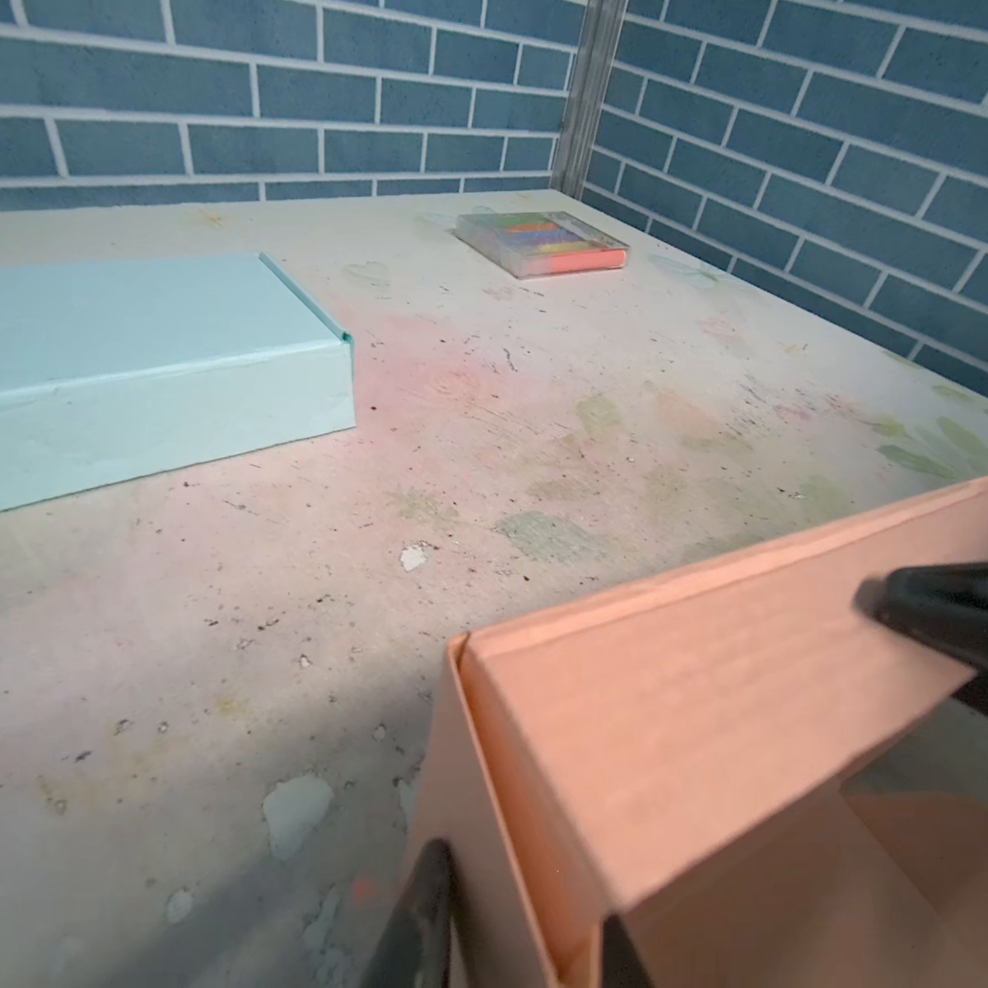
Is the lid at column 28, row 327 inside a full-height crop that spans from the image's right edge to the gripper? no
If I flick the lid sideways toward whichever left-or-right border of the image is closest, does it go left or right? left
